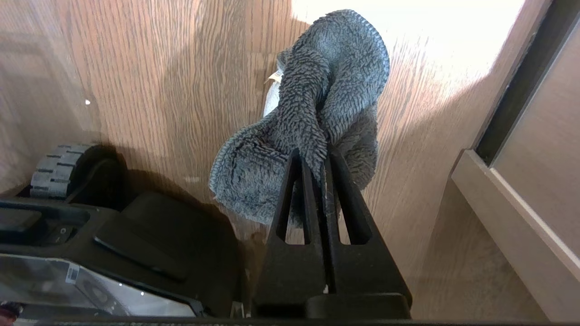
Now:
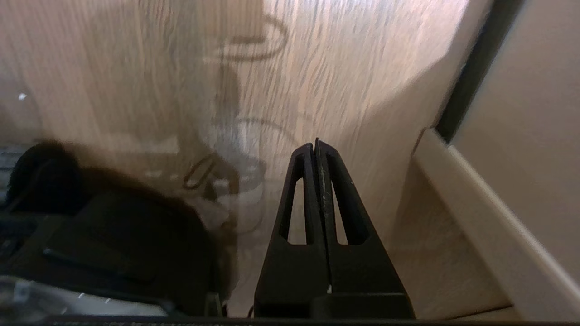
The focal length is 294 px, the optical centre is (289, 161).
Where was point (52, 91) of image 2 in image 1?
[112, 98]
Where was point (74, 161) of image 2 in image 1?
[123, 163]
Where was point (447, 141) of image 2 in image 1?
[487, 163]
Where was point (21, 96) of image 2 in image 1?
[87, 102]
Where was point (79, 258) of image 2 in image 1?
[122, 250]
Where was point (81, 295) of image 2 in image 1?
[121, 284]
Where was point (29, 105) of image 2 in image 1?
[92, 110]
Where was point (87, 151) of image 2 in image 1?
[135, 154]
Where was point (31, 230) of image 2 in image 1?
[84, 220]
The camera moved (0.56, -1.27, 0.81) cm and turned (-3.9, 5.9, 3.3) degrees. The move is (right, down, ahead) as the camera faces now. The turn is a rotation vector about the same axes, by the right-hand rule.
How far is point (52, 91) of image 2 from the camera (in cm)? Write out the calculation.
In image 1: (112, 98)
Lens distortion: small
Corrected for the turn = (112, 98) rotated by (3.9, -5.9, -3.3) degrees = (60, 83)
Shift in x = 60 - 52 = 8 px, too small to triangulate
Depth ≈ 40.9 cm
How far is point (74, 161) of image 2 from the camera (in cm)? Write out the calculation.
In image 1: (123, 163)
Lens distortion: small
Corrected for the turn = (123, 163) rotated by (3.9, -5.9, -3.3) degrees = (80, 154)
Shift in y = 154 - 161 = -7 px, too small to triangulate
Depth ≈ 48.0 cm
